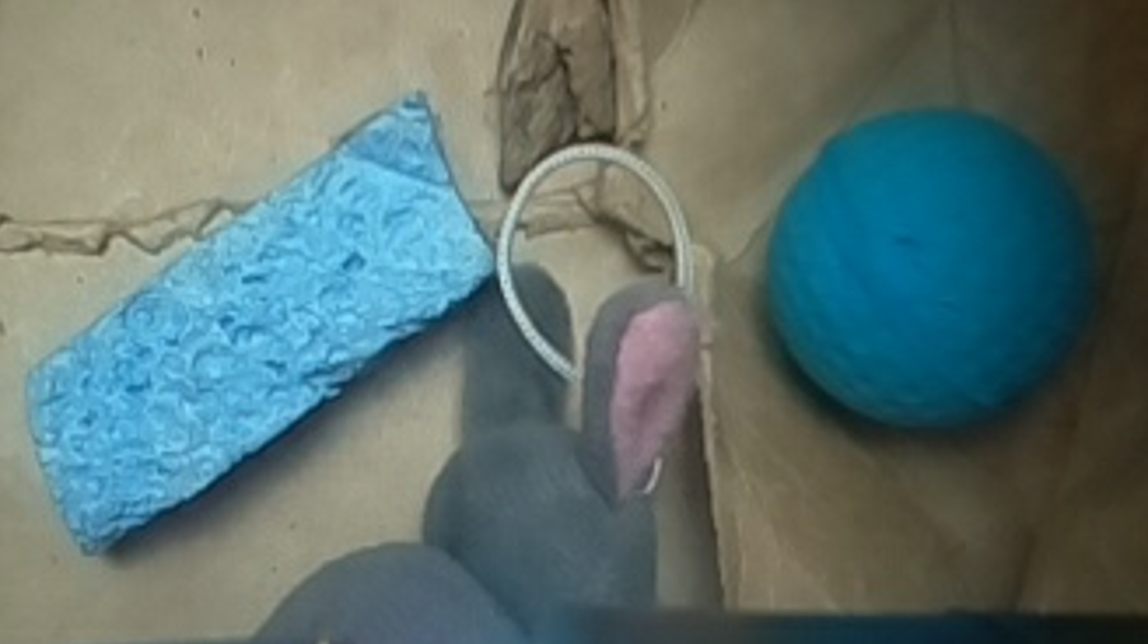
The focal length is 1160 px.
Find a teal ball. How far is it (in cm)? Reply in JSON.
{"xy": [929, 260], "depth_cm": 14.0}
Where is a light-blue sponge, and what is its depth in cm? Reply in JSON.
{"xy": [260, 362], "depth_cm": 15.3}
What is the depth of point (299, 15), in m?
0.177
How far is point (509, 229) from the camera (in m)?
0.171
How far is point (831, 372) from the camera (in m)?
0.150
